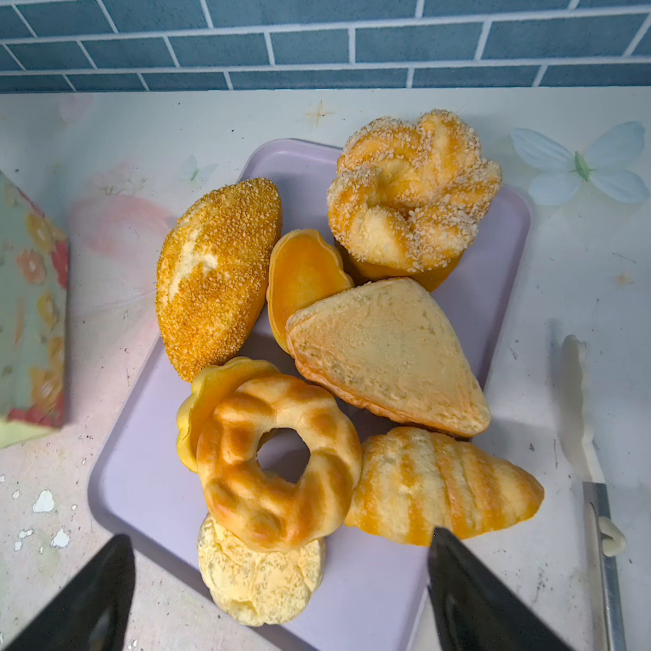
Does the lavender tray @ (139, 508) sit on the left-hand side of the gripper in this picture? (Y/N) Y
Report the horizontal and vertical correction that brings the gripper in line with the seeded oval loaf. left: 0.041m; up: 0.001m
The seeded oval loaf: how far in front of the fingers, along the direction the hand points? approx. 0.210m
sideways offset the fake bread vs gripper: right: 0.081m
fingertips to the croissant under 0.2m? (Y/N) Y
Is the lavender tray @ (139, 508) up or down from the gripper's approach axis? down
